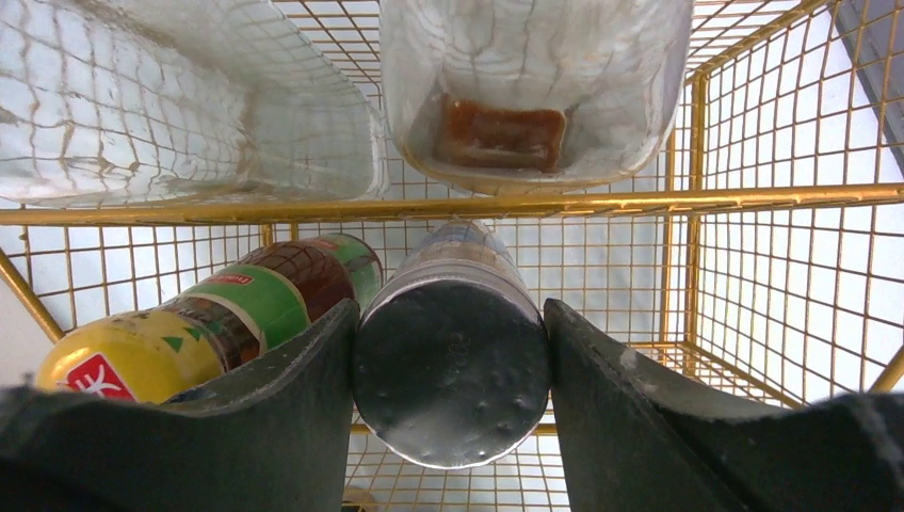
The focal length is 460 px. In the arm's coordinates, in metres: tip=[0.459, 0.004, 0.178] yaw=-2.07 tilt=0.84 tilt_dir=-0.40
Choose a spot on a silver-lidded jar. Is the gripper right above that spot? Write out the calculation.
Silver-lidded jar: pixel (450, 356)
Spot straight below the gripper: (454, 310)
Error right in the picture ≈ 0.004 m
Error up in the picture ≈ -0.003 m
Picture right, in the arm's axes = (cos(yaw), sin(yaw)) = (cos(-2.07), sin(-2.07)) = (-0.479, -0.878)
Picture up, in the arm's axes = (-sin(yaw), cos(yaw)) = (0.878, -0.479)
Move = error right × picture right + error up × picture up = 0.004 × (-0.479, -0.878) + (-0.003) × (0.878, -0.479) = (-0.005, -0.002) m
New position = tip + move = (0.459, 0.004) + (-0.005, -0.002) = (0.454, 0.002) m
Distance to move = √((-0.005)² + (-0.002)²) = 0.005 m
Lined up (within 0.02 m)? 0.005 < 0.02, so yes
